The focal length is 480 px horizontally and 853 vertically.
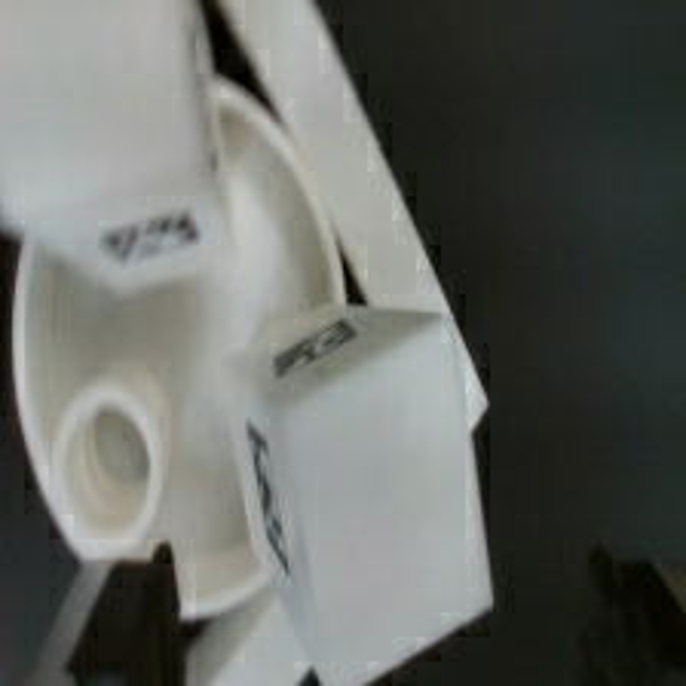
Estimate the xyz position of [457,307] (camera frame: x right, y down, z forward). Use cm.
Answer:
(4.5, -0.7, 19.8)

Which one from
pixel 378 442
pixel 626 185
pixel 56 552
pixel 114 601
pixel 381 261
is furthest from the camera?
pixel 626 185

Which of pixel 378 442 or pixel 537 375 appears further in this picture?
pixel 537 375

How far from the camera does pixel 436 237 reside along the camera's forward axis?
0.193m

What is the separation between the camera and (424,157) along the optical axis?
189 millimetres

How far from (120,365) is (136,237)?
2.60 inches

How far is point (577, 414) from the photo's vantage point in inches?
8.40

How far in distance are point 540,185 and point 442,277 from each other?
4.6 centimetres

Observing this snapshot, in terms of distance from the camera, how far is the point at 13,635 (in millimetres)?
181

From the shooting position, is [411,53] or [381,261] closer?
[381,261]

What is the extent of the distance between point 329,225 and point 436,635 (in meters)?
0.083

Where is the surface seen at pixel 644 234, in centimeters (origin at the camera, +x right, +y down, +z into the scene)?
(12.8, -2.5, 20.9)

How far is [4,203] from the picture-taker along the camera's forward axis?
88 mm

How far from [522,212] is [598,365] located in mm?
54

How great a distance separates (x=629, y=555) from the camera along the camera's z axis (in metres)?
0.225

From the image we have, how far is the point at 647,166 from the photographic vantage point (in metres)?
0.206

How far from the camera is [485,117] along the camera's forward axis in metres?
0.191

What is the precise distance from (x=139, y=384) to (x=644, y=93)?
0.208 meters

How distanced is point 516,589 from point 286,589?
138 millimetres

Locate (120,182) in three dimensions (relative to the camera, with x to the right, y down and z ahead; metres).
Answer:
(-0.042, -0.016, 0.090)

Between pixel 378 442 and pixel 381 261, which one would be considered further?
pixel 381 261

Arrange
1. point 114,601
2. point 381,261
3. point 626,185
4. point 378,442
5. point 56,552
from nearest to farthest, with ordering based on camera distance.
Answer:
1. point 114,601
2. point 378,442
3. point 381,261
4. point 56,552
5. point 626,185

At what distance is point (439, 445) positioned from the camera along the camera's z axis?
96 millimetres
